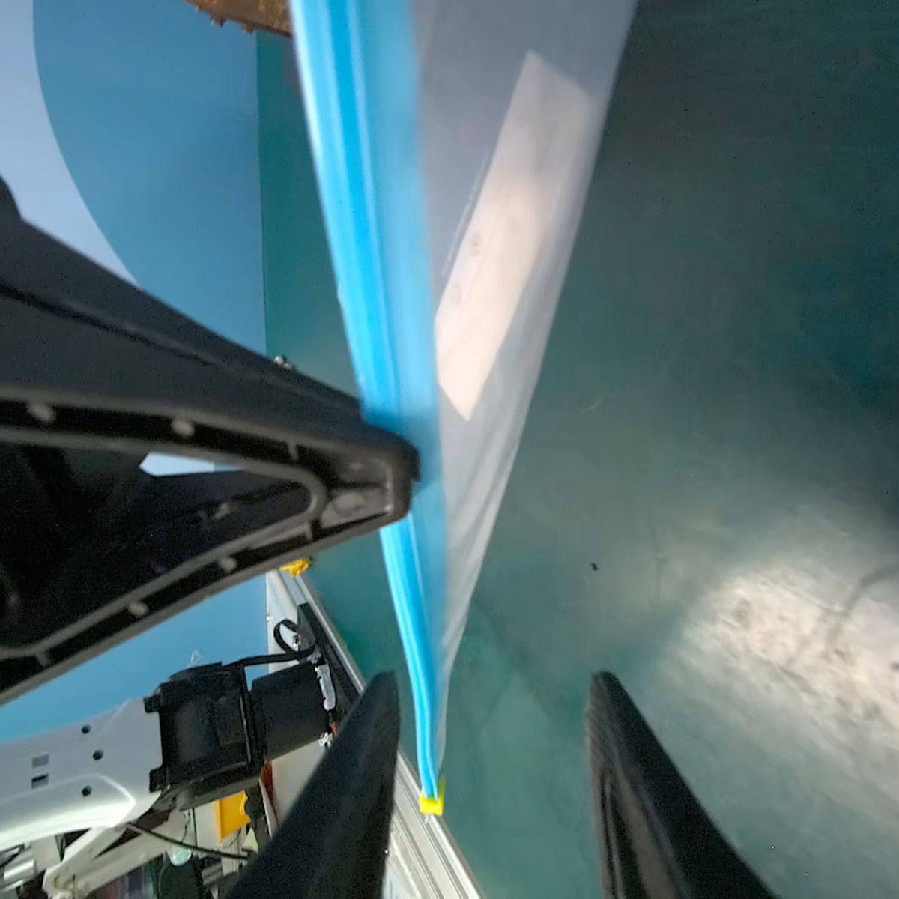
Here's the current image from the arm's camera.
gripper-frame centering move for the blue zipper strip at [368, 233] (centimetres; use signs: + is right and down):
(-1.5, -7.9)
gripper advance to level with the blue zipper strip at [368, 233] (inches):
0.3
